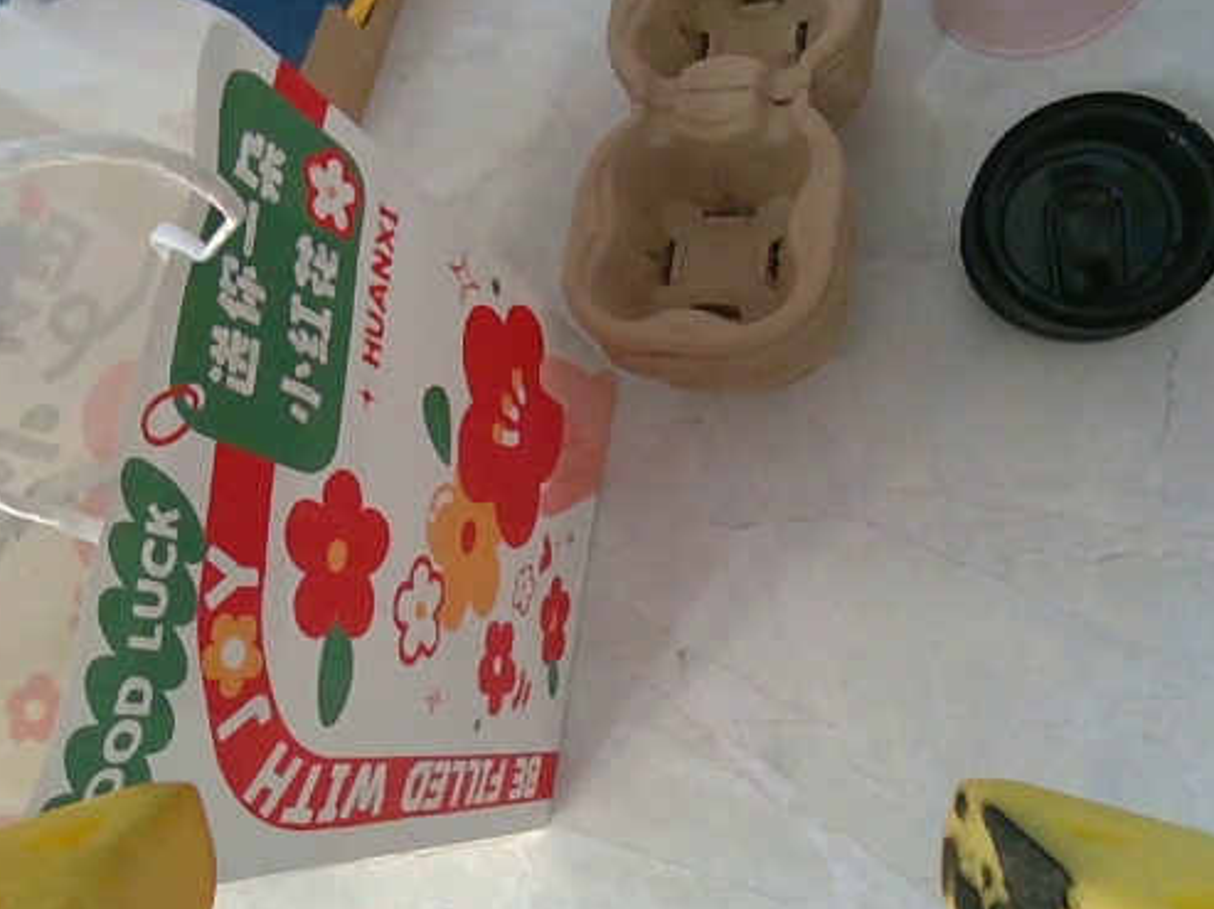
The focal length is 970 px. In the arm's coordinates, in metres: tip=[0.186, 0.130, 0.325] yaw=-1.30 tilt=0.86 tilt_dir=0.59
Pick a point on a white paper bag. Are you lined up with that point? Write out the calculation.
White paper bag: at (277, 488)
Going straight down, the gripper lands at: (859, 814)
Offset right in the image ≈ -0.114 m
Offset up in the image ≈ 0.079 m
Image right, in the arm's axes = (cos(yaw), sin(yaw)) = (cos(-1.30), sin(-1.30)) = (0.267, -0.964)
Image up, in the arm's axes = (-sin(yaw), cos(yaw)) = (0.964, 0.267)
Move = offset right × image right + offset up × image up = -0.114 × (0.267, -0.964) + 0.079 × (0.964, 0.267) = (0.046, 0.131) m
Goal = tip + move = (0.186, 0.130) + (0.046, 0.131) = (0.232, 0.261) m
Distance to move = √(0.046² + 0.131²) = 0.139 m
Lined up (within 0.02 m)? 0.139 ≥ 0.02, so no
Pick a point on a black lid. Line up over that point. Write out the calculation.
Black lid: at (1097, 213)
Going straight down, the gripper lands at: (859, 814)
Offset right in the image ≈ 0.116 m
Offset up in the image ≈ 0.219 m
Image right, in the arm's axes = (cos(yaw), sin(yaw)) = (cos(-1.30), sin(-1.30)) = (0.267, -0.964)
Image up, in the arm's axes = (-sin(yaw), cos(yaw)) = (0.964, 0.267)
Move = offset right × image right + offset up × image up = 0.116 × (0.267, -0.964) + 0.219 × (0.964, 0.267) = (0.242, -0.053) m
Goal = tip + move = (0.186, 0.130) + (0.242, -0.053) = (0.428, 0.077) m
Distance to move = √(0.242² + (-0.053)²) = 0.248 m
Lined up before the move (within 0.02 m)? 0.248 ≥ 0.02, so no
